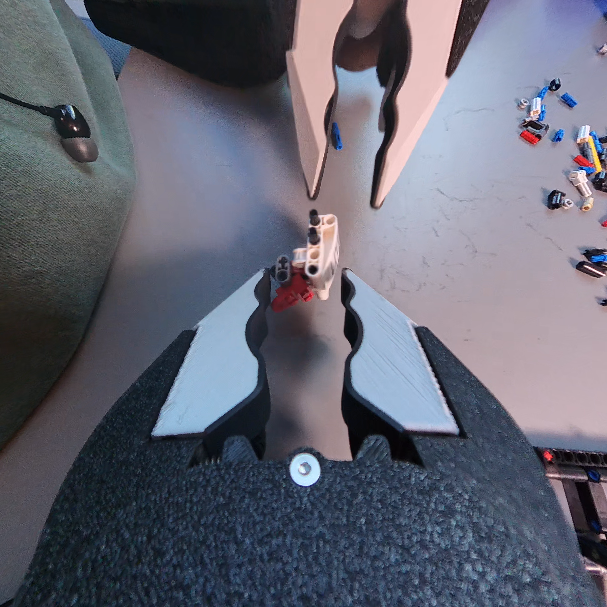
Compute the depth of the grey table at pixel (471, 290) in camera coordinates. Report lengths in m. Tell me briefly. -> Close to 0.185 m.
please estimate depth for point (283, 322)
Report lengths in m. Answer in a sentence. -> The camera is 0.167 m from point (283, 322).
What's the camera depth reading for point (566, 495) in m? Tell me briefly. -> Close to 0.146 m.
